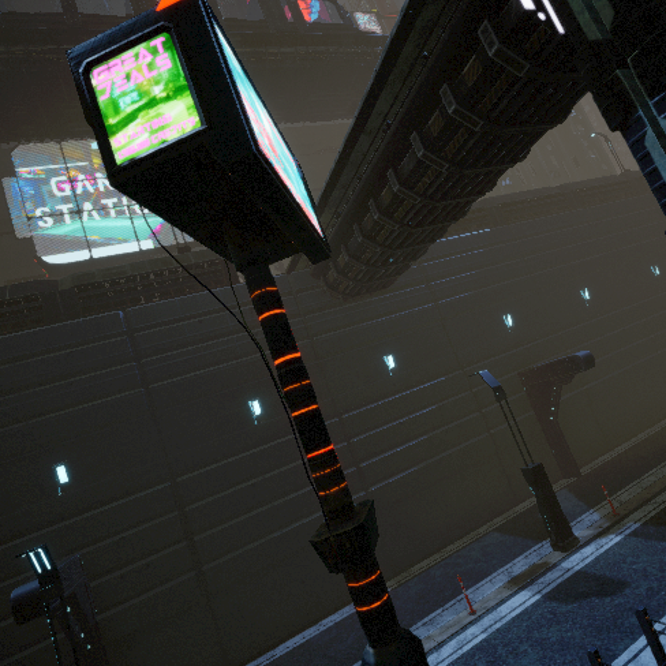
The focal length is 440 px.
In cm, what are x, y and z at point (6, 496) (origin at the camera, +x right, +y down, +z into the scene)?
(-936, 470, 1321)

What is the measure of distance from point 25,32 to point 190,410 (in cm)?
1612

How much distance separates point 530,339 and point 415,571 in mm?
11558

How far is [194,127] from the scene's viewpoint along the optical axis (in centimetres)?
323

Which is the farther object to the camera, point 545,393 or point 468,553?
point 545,393

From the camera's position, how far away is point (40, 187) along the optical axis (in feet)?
86.1

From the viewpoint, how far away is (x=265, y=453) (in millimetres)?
15285

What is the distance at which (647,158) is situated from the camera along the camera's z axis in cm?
592

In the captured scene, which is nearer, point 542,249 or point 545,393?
point 545,393

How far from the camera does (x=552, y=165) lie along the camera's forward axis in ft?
128

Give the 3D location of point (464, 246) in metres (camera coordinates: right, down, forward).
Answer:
(6.36, -4.15, 20.50)

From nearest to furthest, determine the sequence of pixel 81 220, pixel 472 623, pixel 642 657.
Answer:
pixel 642 657 < pixel 472 623 < pixel 81 220

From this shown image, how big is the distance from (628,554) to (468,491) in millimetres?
6754

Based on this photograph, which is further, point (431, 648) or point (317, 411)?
point (431, 648)

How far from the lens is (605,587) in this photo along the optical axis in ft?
32.5

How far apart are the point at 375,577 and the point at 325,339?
13540 mm

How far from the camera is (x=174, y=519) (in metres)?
14.0

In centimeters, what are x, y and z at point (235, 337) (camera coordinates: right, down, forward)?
(-349, 17, 1617)

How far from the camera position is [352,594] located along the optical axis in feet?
12.3

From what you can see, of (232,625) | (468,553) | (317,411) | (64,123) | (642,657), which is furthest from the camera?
(64,123)

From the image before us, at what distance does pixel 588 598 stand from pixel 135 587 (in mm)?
12251

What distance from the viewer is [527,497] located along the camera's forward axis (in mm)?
17923

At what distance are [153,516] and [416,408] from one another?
996 centimetres
